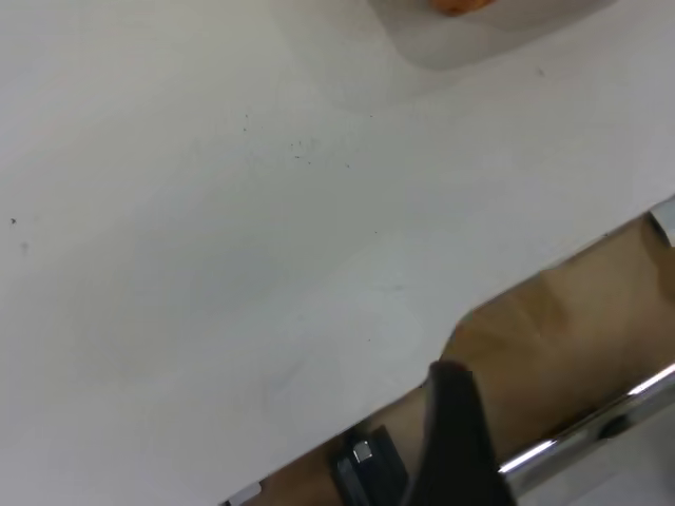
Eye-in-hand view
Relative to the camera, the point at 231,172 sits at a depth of 44.0 cm.
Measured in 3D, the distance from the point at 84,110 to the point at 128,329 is 15.9 cm.
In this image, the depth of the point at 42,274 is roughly 42.2 cm.
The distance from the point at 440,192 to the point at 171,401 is 21.9 cm.
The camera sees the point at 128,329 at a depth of 41.2 cm.
